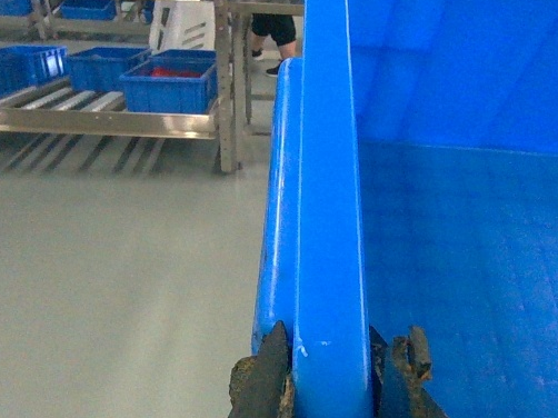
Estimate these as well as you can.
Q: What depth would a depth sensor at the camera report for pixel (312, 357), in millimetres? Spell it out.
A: Eighty-four millimetres.
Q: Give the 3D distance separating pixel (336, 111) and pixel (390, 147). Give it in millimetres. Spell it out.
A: Two hundred eighteen millimetres.
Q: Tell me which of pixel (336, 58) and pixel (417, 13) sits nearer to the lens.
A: Pixel (336, 58).
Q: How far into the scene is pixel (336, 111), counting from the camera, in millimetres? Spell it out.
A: One hundred twenty-four millimetres.
